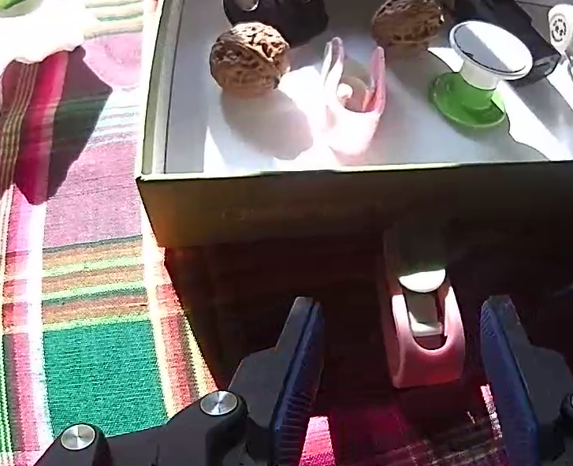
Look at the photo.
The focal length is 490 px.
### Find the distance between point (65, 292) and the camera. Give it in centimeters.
14.2

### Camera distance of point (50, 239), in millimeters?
150

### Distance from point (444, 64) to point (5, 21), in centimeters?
20.0

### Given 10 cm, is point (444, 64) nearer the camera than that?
Nope.

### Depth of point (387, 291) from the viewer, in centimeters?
13.2

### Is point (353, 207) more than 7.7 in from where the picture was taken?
Nope.

